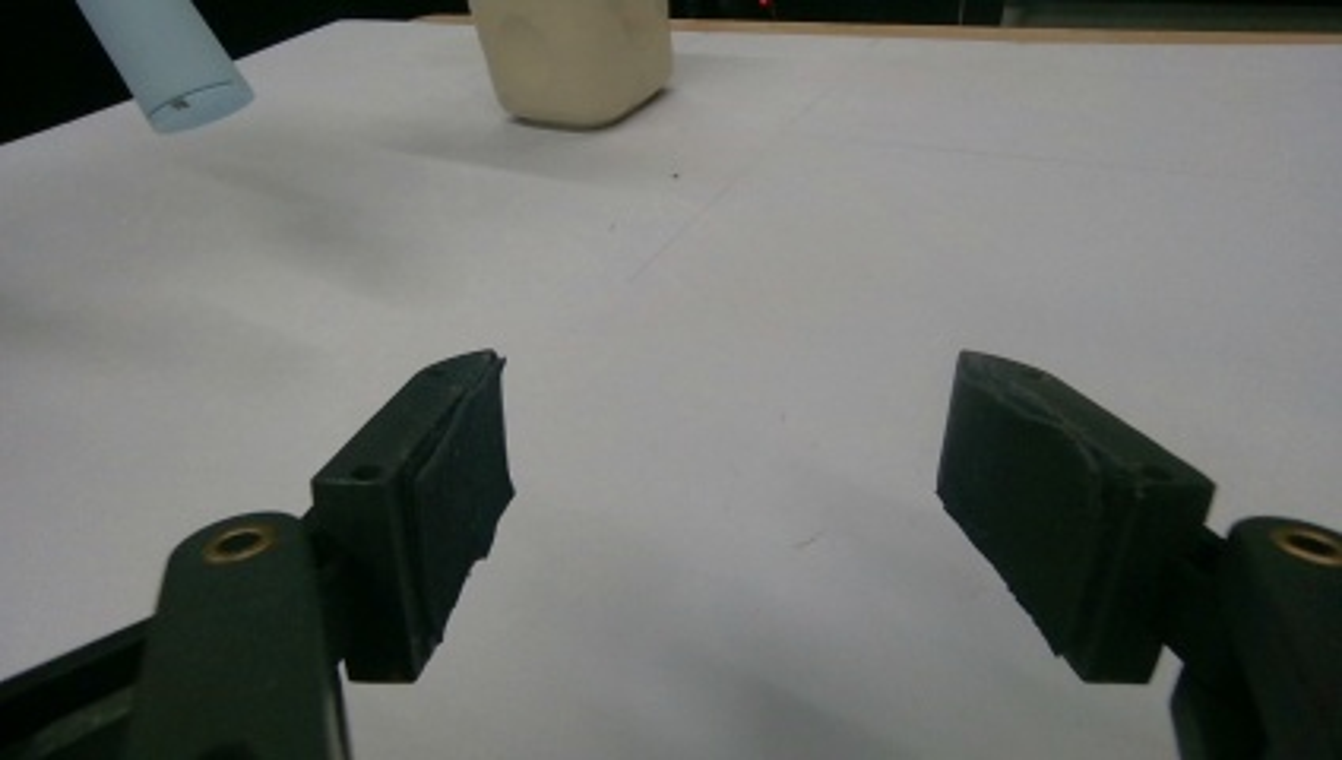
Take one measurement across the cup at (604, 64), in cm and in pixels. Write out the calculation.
Physical size ≈ 9.5 cm
Endpoints: (489, 64), (672, 64)
Size in the image = 672 − 489 = 183 px
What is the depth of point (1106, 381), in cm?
17.8
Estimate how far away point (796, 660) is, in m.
0.13
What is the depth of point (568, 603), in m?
0.15
